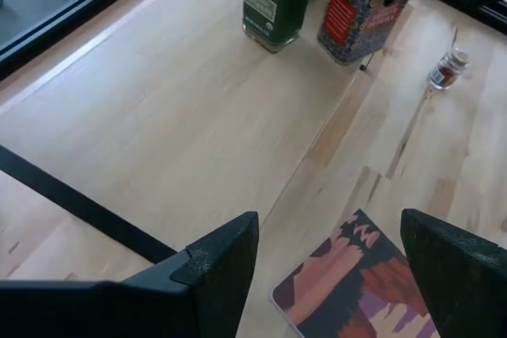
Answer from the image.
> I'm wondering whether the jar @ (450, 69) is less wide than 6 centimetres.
Yep
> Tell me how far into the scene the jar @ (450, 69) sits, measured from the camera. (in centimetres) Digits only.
48.5
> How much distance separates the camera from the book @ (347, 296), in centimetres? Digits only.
33.8
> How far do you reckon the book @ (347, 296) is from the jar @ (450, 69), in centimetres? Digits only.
38.7
